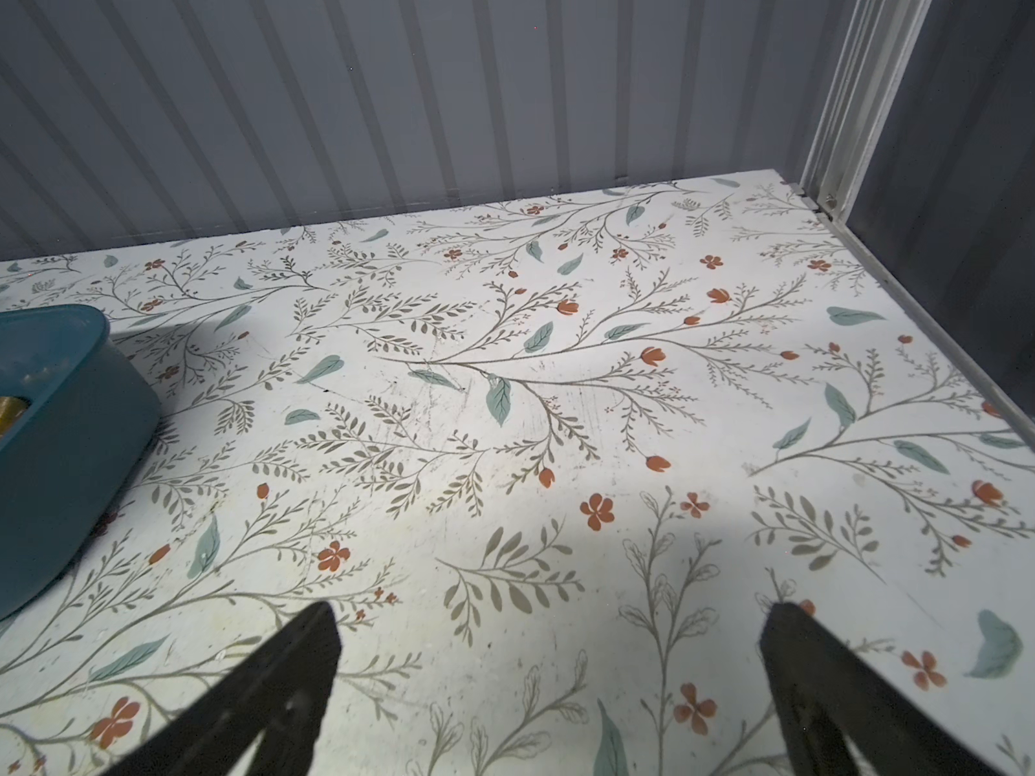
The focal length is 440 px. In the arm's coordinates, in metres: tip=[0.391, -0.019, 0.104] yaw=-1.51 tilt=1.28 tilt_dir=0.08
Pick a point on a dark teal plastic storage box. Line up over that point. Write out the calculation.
Dark teal plastic storage box: at (39, 489)
Where the gripper would land: (576, 725)
Gap right in the image: about -0.243 m
Gap up in the image: about 0.075 m
Image right, in the arm's axes = (cos(yaw), sin(yaw)) = (cos(-1.51), sin(-1.51)) = (0.061, -0.998)
Image up, in the arm's axes = (-sin(yaw), cos(yaw)) = (0.998, 0.061)
Move = gap right * image right + gap up * image up = -0.243 * (0.061, -0.998) + 0.075 * (0.998, 0.061) = (0.060, 0.247) m
New position = tip + move = (0.391, -0.019) + (0.060, 0.247) = (0.451, 0.228) m
Distance to move = sqrt(0.060^2 + 0.247^2) = 0.254 m
Lined up already (within 0.02 m)? 0.254 >= 0.02, so no
